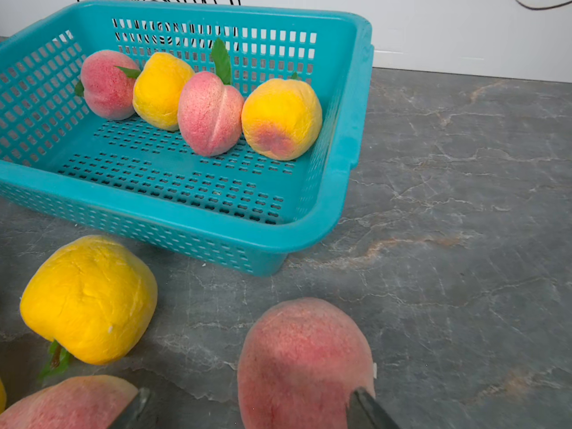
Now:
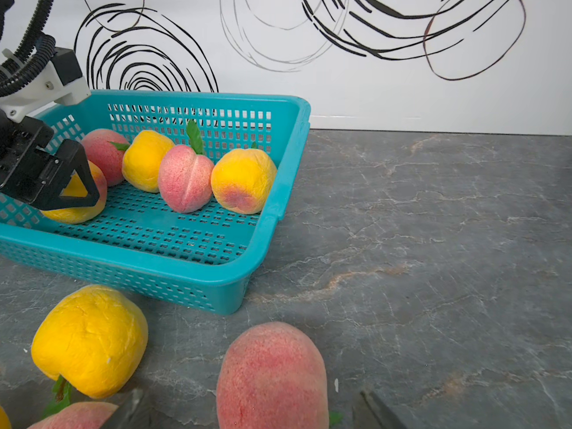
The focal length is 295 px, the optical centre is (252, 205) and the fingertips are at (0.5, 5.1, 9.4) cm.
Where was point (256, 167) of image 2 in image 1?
[300, 103]
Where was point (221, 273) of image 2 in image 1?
[277, 237]
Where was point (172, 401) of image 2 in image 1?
[184, 371]
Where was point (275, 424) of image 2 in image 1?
out of view
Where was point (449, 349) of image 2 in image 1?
[512, 340]
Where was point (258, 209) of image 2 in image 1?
[295, 155]
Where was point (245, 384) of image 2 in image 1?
[278, 379]
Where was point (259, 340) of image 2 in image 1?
[296, 324]
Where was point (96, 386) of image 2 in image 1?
[96, 355]
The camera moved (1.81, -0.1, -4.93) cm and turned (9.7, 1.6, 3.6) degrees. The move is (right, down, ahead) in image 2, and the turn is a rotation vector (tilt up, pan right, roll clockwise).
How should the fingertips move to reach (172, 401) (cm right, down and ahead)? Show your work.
In image 1: (184, 371)
Lens distortion: small
With the camera's turn undone = (184, 371) rotated by (-9.7, -1.6, -3.6) degrees = (180, 451)
Shift in y = 451 - 401 = 50 px
Pixels from centre = 451 - 205 = 246 px
Depth = (focal length × move down - pixels from centre × move ahead) / shift = (295 × (-0.1) - 246 × (-4.93)) / 50 = (-29.5 - (-1212.78)) / 50 = 1183.28 / 50 = 23.7 cm
Right of the camera ≈ -6.4 cm
Down from the camera ≈ 14.7 cm
From the fingertips = (right, down, depth) - fingertips = (-6.4, 14.7, 23.7) - (0.5, 5.1, 9.4) = (-6.9, 9.6, 14.3) cm
Would the fingertips close on that exact spot? no
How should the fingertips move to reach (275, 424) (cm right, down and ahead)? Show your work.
In image 1: out of view, so can't triangulate
Depth ≈ 16.1 cm
Right of the camera ≈ 1.3 cm
Down from the camera ≈ 11.2 cm
From the fingertips = (right, down, depth) - fingertips = (1.3, 11.2, 16.1) - (0.5, 5.1, 9.4) = (0.8, 6.1, 6.7) cm
Would the fingertips close on that exact spot? no
